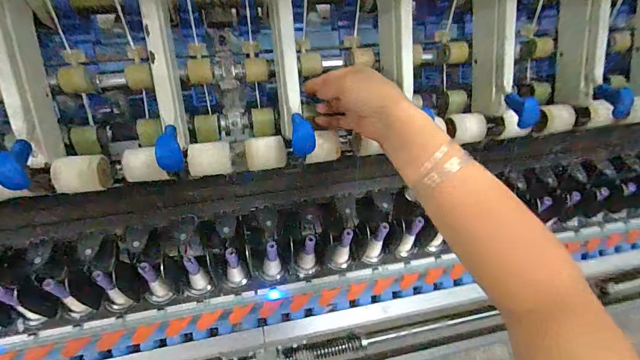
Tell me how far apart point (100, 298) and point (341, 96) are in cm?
55.5

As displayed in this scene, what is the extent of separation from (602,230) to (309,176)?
2.355ft

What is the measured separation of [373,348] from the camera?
1.26m

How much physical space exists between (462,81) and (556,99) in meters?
0.16

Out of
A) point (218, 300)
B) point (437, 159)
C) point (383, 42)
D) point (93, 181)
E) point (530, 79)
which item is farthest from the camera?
point (218, 300)

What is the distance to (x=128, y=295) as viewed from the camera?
58.0cm

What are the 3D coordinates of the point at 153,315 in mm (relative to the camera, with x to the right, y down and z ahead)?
(-303, 246, 591)

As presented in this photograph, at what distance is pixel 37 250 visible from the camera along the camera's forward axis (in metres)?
0.49

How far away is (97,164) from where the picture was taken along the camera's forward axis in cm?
37.1

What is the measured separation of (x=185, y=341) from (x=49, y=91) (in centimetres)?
78.3

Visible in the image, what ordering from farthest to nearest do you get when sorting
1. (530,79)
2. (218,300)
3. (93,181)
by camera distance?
(218,300)
(530,79)
(93,181)

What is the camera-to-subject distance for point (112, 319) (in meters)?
0.58

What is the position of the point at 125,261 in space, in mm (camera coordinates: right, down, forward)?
(-324, 136, 539)

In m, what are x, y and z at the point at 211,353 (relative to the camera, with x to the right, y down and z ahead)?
(-0.312, 0.497, 0.935)

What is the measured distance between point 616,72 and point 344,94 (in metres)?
0.49

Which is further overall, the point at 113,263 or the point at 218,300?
the point at 218,300

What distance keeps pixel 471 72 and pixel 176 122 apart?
39.8cm

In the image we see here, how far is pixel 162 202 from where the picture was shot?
1.798 ft

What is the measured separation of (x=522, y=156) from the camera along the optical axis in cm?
64.6

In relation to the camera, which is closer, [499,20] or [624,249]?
[499,20]

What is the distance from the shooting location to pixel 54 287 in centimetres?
51.2

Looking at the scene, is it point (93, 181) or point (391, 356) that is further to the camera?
point (391, 356)

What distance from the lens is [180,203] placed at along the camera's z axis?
555 mm
